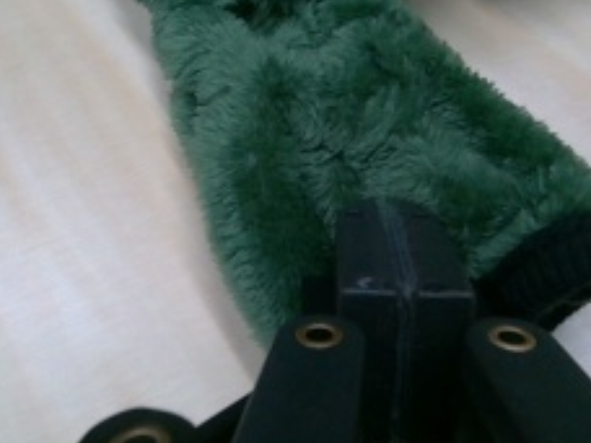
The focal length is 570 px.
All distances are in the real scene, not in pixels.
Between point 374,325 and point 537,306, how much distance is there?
0.03m

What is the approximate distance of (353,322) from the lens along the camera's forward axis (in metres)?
0.07

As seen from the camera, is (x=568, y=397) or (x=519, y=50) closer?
(x=568, y=397)

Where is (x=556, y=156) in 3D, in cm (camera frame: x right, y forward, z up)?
(4.2, 8.8, 1.0)

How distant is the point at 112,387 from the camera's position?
0.11 metres

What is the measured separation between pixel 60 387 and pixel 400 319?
7.7cm

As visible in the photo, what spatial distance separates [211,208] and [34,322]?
5.2cm

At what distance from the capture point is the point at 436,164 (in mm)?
93

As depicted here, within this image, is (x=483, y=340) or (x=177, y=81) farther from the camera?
(x=177, y=81)

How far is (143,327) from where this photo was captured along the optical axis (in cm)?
11.7

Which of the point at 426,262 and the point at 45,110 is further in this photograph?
the point at 45,110

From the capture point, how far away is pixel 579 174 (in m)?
0.09

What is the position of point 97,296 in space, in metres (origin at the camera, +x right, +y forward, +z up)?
(-0.041, 0.121, -0.016)

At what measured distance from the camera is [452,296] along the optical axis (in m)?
0.07

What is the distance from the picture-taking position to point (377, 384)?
75 millimetres

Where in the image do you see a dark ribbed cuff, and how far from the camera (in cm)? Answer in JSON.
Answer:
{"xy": [556, 268], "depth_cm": 8.1}

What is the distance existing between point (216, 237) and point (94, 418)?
4.7 centimetres

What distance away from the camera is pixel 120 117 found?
136mm
